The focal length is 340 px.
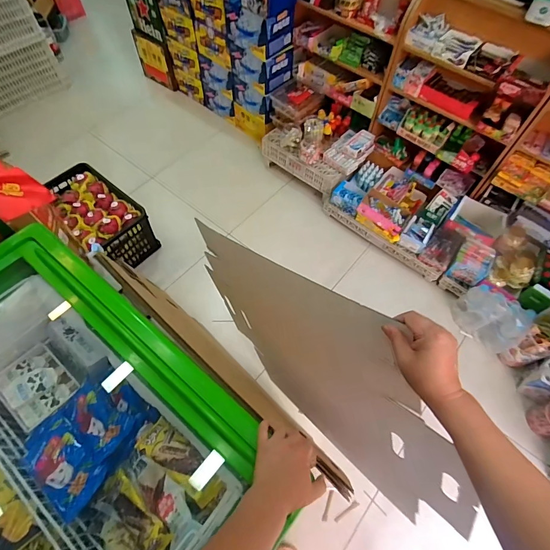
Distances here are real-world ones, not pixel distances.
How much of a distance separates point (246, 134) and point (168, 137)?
479mm

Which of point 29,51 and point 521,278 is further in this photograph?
point 29,51

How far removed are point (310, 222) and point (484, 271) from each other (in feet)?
2.972

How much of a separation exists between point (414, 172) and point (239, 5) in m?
1.124

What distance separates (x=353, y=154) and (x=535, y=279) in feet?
3.208

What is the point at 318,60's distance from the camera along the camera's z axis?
1.797 meters

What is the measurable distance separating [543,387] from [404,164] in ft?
3.764

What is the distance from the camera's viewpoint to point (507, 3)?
117.2 centimetres

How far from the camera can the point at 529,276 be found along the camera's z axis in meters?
1.372

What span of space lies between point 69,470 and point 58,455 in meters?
0.043

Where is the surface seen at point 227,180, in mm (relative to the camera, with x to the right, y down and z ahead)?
(-278, -560, 1996)

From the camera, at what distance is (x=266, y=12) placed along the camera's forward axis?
4.784 feet

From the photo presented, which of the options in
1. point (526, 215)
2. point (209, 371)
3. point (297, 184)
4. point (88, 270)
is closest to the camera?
point (209, 371)

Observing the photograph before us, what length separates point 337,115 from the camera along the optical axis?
5.875 ft

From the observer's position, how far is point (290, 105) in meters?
1.737

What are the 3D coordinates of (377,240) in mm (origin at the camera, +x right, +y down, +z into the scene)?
(510, -172, 1673)

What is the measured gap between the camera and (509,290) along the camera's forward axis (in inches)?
56.98

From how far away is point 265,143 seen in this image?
189.2 cm

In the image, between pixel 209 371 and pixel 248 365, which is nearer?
pixel 209 371

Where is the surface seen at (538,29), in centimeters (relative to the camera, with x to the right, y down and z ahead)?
(89.6, -83.7, 113.2)

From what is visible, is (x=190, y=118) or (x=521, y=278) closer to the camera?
(x=521, y=278)

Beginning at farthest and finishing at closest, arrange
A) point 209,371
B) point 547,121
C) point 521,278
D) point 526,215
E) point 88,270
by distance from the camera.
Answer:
point 526,215
point 521,278
point 547,121
point 88,270
point 209,371

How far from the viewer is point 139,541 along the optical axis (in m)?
0.680
